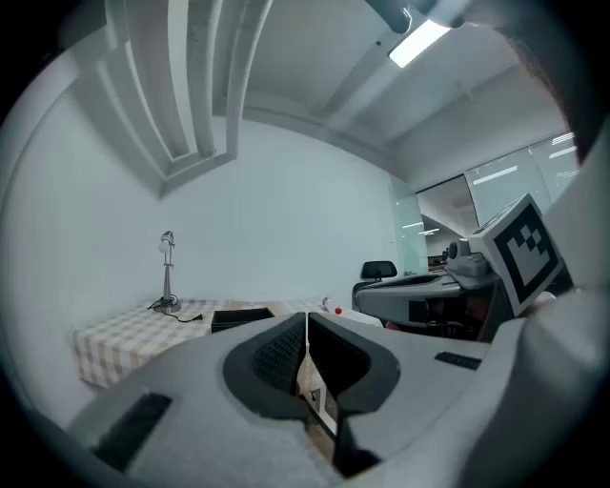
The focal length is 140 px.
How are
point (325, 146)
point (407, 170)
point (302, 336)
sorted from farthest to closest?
point (407, 170)
point (325, 146)
point (302, 336)

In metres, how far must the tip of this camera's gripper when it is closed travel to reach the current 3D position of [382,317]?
0.068

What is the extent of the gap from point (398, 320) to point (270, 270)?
98.8cm

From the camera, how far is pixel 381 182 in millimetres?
1798

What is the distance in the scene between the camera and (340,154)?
1.545 m

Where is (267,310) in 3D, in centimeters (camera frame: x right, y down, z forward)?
(-14.4, 26.1, 51.8)

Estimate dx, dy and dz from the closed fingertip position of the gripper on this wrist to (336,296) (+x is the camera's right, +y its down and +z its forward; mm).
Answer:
(280, 429, 1111)

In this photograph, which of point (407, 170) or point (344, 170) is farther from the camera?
point (407, 170)

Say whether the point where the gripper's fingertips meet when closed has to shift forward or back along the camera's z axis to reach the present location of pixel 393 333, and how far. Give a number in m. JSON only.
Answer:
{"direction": "back", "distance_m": 0.049}

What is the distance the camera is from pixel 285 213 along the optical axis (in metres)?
1.142

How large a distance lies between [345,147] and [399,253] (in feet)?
5.515

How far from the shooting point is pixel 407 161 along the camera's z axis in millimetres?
2287

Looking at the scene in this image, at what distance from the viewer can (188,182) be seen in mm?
860

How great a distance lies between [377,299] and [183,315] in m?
0.851

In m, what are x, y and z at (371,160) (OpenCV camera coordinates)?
(1.089, -1.350, 2.041)

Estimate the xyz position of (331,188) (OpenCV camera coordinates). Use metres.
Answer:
(0.268, -0.552, 1.382)

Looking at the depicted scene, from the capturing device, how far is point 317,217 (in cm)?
126.0

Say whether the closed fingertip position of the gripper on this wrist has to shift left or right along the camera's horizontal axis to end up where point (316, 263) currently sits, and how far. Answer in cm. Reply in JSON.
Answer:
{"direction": "right", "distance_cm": 9.5}

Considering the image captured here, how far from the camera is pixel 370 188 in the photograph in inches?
65.30

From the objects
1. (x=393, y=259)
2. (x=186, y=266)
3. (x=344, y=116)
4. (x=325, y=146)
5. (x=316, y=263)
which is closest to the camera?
(x=186, y=266)

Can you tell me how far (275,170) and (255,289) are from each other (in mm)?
992

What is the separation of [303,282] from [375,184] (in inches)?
61.57

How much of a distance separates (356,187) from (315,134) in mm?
915

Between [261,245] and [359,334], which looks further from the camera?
[261,245]

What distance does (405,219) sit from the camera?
1.875m

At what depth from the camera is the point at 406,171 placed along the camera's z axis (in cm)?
235.0
